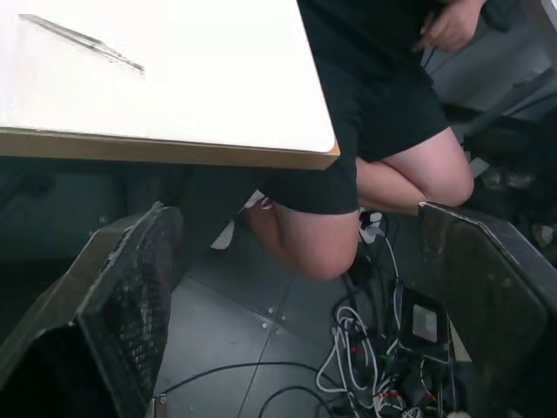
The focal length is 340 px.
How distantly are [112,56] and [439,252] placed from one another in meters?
0.203

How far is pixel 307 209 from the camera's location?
510 mm

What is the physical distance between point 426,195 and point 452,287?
672 mm

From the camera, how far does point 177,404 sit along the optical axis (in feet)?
2.538

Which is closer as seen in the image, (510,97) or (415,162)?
(415,162)

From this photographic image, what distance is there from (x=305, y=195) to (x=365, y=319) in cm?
68.1

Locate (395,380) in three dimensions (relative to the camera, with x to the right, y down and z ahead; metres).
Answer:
(0.339, 0.492, 0.970)

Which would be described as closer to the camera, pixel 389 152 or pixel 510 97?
pixel 389 152

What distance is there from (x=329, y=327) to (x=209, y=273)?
382 mm

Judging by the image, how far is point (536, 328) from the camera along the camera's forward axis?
2.31 inches

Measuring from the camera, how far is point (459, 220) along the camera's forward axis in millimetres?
79

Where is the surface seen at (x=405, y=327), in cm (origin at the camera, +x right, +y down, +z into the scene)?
(40.1, 37.4, 106.4)

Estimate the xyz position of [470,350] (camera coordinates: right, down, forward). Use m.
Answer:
(0.044, 0.032, 0.076)

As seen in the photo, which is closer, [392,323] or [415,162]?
[415,162]

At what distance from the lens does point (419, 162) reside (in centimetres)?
67.0

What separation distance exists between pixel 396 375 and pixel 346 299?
10.00 inches

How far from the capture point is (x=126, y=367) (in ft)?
0.208

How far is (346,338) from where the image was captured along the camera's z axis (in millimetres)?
990

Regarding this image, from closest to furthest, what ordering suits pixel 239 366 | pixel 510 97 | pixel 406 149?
pixel 406 149 → pixel 239 366 → pixel 510 97

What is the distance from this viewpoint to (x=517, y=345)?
0.206 feet

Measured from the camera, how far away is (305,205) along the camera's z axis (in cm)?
50.8

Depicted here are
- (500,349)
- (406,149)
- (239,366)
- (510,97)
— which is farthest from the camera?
(510,97)

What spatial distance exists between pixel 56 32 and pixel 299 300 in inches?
35.63
